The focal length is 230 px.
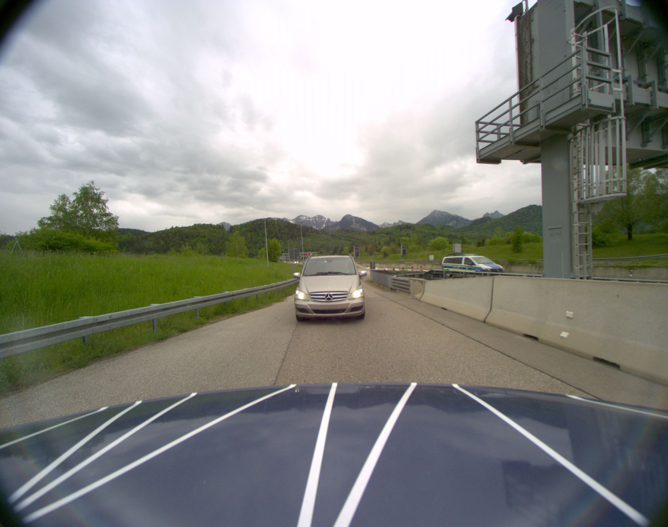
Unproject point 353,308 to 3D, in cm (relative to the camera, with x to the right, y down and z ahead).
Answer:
(43, 105, 574)

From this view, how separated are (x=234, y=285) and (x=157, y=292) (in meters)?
4.73

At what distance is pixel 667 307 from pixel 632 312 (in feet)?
1.11

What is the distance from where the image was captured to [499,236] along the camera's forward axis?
67.6 metres

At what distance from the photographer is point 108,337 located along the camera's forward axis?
14.0ft

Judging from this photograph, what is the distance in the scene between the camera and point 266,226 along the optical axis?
27.0 meters

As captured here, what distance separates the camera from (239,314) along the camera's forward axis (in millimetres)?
8331

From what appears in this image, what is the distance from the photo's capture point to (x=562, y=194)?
6.30m

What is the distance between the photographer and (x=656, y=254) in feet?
90.7

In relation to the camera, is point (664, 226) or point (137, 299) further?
point (664, 226)

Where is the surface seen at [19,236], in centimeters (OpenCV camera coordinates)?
(-1952, -183, 1449)

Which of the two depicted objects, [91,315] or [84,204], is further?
[84,204]

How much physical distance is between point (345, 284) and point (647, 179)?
1940 inches

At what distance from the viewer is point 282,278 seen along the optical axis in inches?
735

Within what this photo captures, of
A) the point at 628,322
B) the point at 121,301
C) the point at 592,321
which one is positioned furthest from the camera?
the point at 121,301

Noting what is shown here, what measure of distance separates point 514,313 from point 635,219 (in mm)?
49303

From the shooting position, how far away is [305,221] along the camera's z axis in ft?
166

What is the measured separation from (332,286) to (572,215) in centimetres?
654

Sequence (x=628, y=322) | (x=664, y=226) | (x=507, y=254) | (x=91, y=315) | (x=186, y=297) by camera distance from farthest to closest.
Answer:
(x=507, y=254) > (x=664, y=226) > (x=186, y=297) > (x=91, y=315) > (x=628, y=322)

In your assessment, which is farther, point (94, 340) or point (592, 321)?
point (94, 340)

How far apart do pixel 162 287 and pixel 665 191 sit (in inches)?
2021

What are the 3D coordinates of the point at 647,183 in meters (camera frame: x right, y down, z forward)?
(40.87, -10.86, 30.72)

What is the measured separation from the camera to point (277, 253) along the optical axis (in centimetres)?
5576
